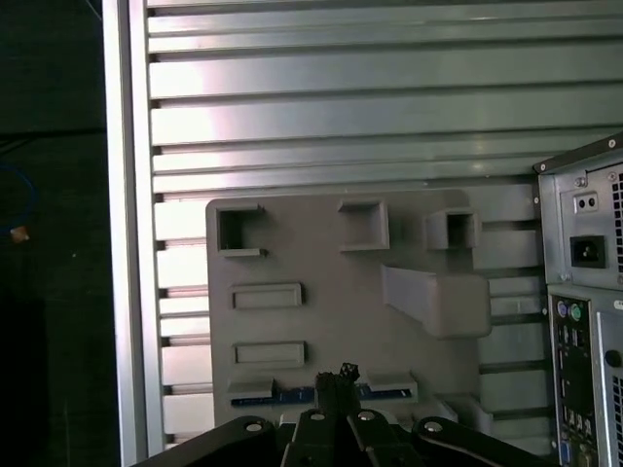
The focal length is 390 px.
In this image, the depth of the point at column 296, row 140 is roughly 32 cm.
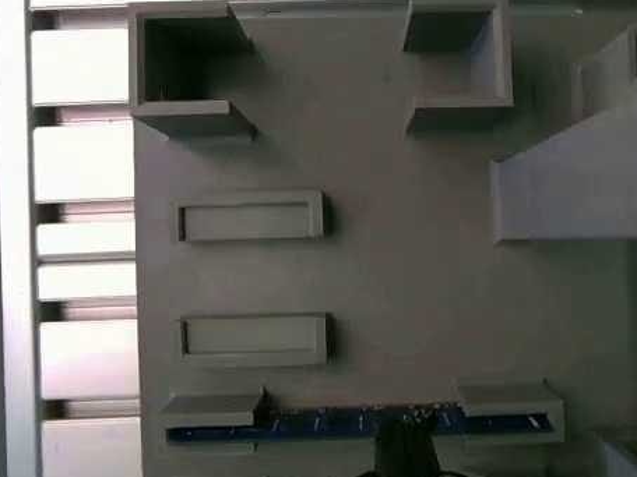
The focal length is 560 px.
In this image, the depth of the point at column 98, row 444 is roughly 23 cm.
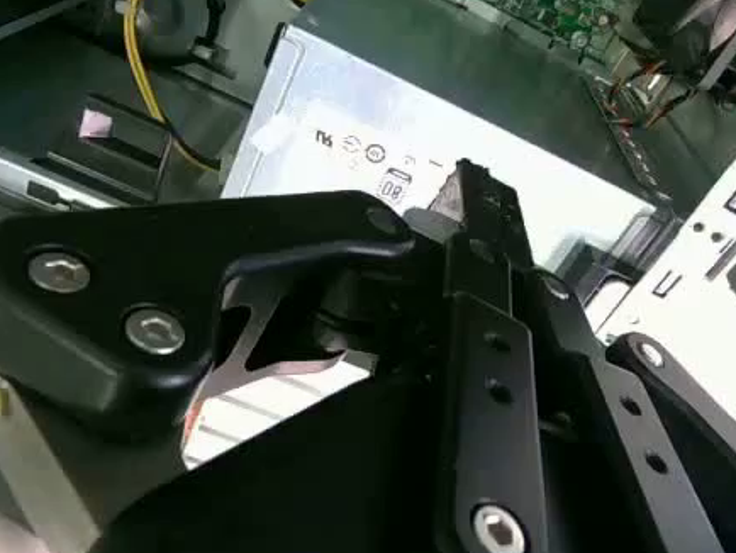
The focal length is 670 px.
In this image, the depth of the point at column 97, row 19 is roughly 35 cm.
